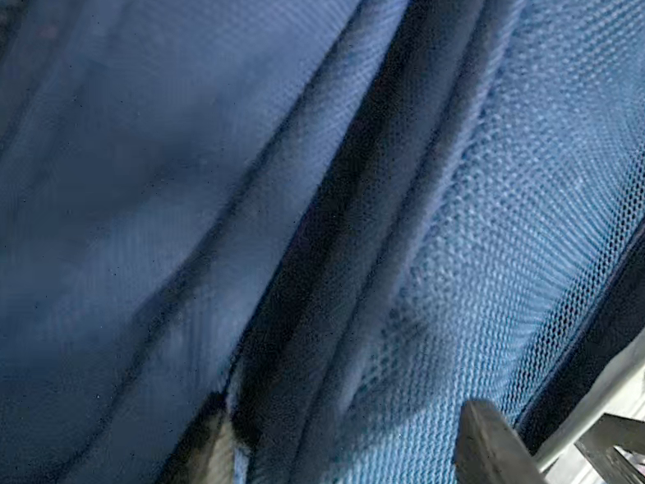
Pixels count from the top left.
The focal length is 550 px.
**What's the range from the camera to the point at (608, 6), in cm? Number only.**
9.0

**If you measured straight from the point at (423, 370) to the point at (436, 368) with a ruler, what would you get, in cm? Number only.**
0.4

**Work out how far the point at (633, 130) is from the camera's viewpoint. I need it in cm. Number only.**
12.4

